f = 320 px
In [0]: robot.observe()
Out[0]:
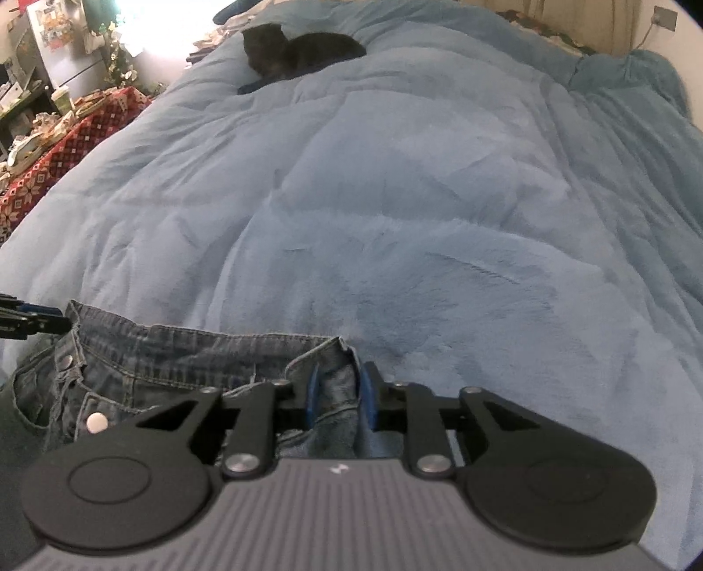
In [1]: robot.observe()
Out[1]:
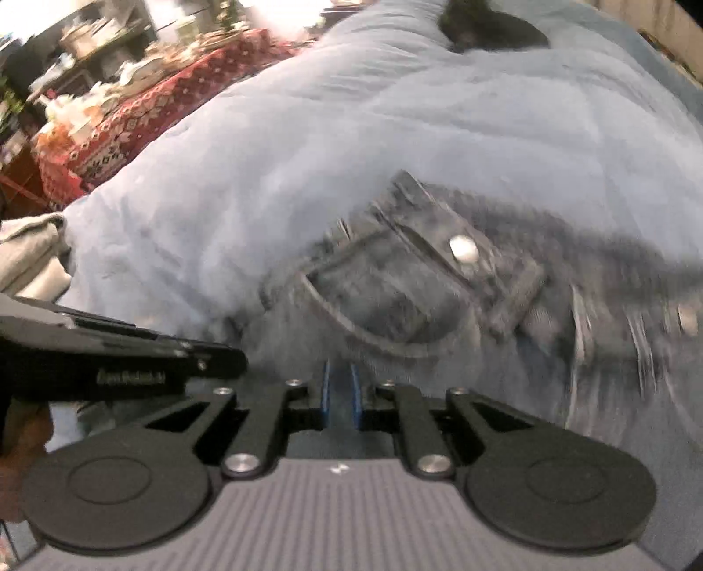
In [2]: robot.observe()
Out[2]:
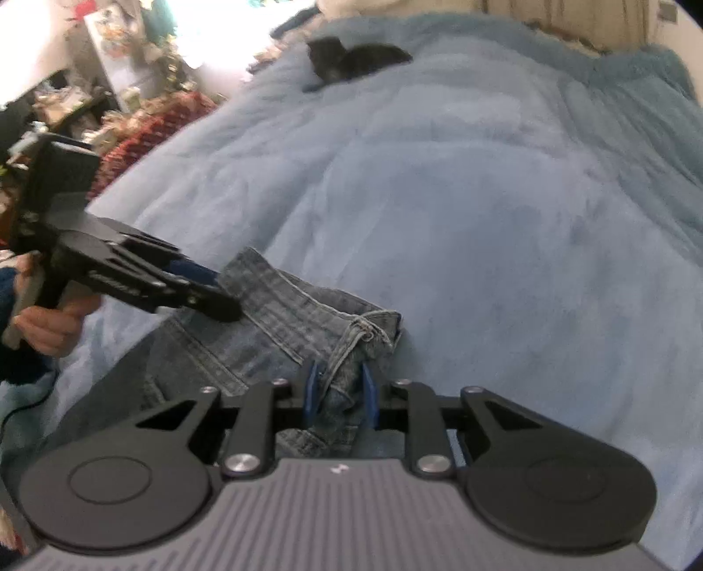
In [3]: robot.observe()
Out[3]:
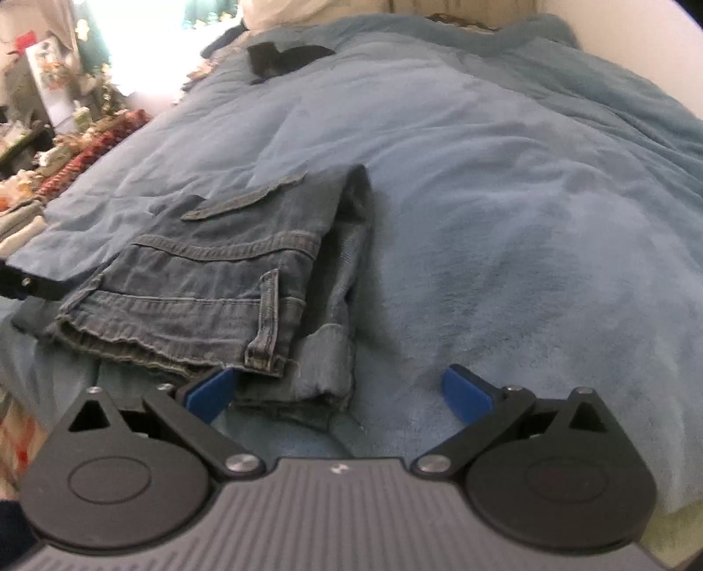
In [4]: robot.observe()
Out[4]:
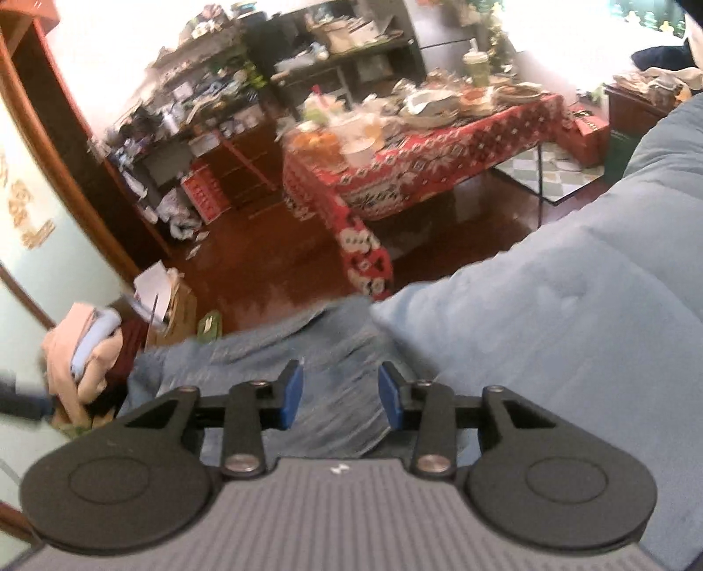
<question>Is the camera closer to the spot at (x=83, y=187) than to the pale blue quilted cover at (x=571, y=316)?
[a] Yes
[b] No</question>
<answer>b</answer>
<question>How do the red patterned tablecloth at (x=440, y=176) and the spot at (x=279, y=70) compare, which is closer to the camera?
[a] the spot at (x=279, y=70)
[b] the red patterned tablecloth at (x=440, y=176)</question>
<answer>b</answer>
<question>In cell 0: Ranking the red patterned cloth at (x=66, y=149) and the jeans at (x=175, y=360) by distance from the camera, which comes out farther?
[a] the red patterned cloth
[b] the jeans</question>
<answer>a</answer>
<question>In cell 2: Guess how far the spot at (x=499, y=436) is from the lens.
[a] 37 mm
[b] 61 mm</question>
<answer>b</answer>
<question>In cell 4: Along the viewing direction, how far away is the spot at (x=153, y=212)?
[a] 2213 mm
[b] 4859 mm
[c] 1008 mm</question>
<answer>a</answer>
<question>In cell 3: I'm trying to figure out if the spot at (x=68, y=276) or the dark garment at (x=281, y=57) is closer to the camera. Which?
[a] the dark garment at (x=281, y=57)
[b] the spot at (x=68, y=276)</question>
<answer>b</answer>
